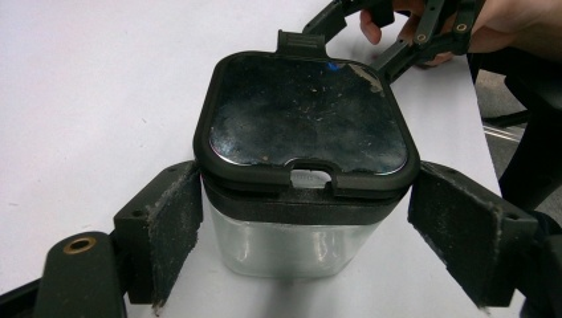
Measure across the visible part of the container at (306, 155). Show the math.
Actual span: about 6.2 cm
Opposite edges: (203, 181), (406, 129)
Apparent span = sqrt((406 - 203)^2 + (181 - 129)^2) = 210 px
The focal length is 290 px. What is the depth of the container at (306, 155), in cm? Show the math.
Distance = focal length * actual span / apparent span = 290 * 6.2 / 210 = 8.6 cm
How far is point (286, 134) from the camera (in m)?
0.08
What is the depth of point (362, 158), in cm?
9.6
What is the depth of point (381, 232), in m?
0.17
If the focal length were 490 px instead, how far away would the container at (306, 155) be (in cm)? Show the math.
Distance = focal length * actual span / apparent span = 490 * 6.2 / 210 = 14.5 cm
